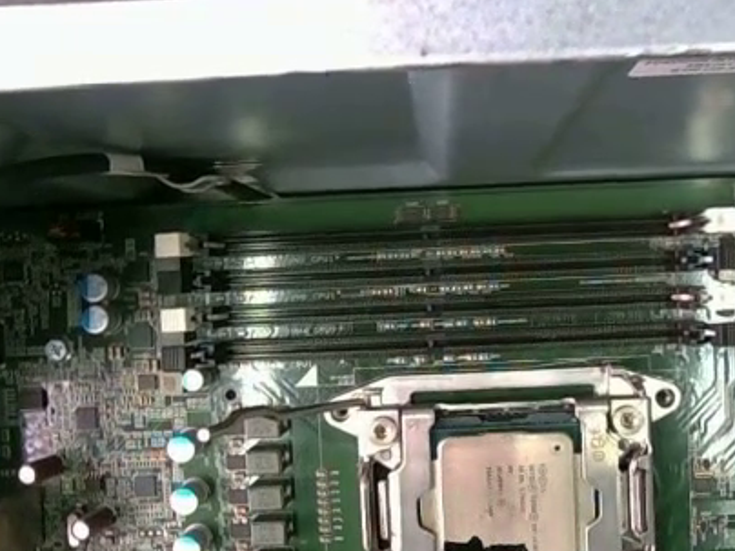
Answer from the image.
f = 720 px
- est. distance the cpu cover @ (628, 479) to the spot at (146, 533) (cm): 14
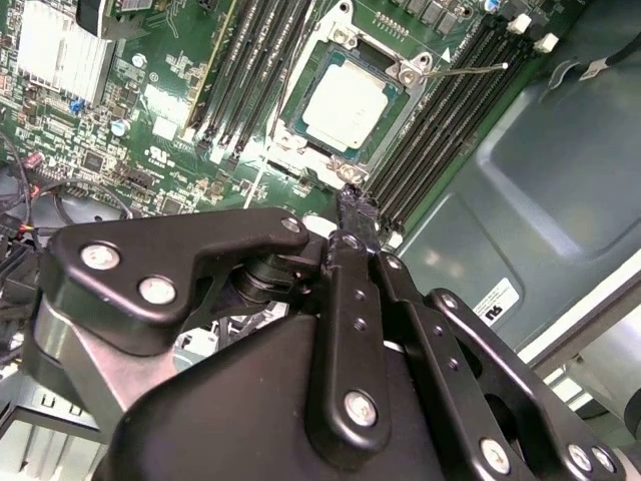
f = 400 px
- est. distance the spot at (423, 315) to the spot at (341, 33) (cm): 18
